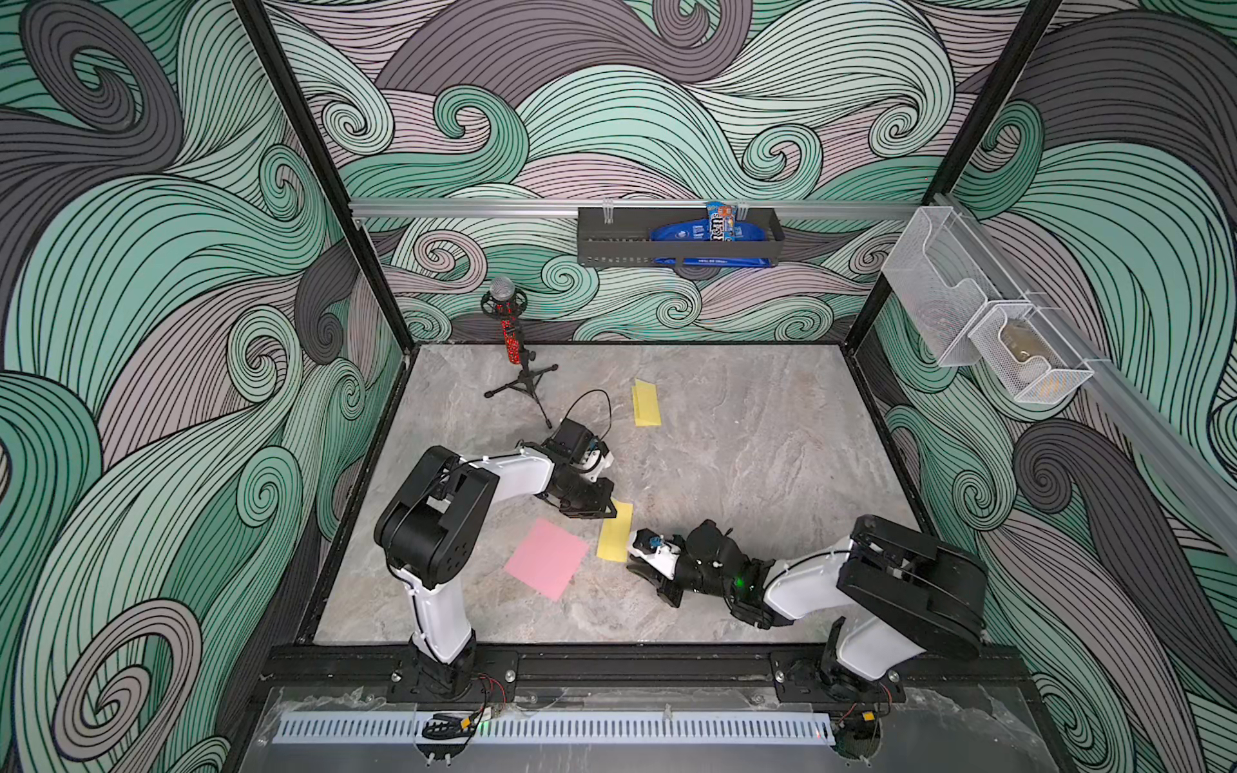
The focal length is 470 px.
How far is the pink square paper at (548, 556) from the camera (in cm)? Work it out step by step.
Edge pixels: (520, 540), (576, 573)
Actual size ≈ 12.4 cm
Apparent size = √((576 - 520)² + (573 - 540)²) = 65 px
Depth = focal length · actual size / apparent size = 470 · 12.4 / 65 = 89.7 cm
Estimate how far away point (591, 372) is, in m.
1.177
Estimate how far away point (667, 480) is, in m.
0.983
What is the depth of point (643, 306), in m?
1.196
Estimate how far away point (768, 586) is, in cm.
63.3
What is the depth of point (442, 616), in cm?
56.7
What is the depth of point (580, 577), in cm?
85.3
